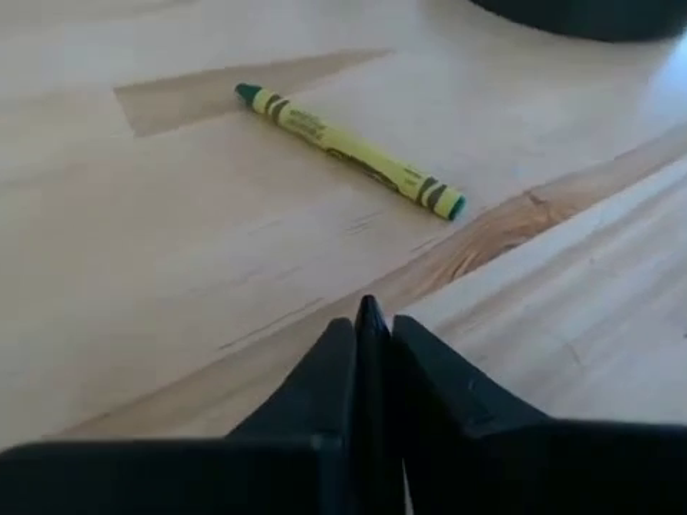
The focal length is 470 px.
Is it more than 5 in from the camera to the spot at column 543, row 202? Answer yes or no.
Yes
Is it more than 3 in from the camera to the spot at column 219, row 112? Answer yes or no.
Yes
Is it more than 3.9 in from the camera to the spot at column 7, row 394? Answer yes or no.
Yes
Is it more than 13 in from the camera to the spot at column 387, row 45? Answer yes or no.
No
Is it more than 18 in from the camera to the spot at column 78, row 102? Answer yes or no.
No
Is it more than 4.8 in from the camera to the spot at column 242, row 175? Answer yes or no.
Yes
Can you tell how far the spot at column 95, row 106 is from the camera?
7.8 in
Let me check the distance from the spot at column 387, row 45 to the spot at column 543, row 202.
4.9 in
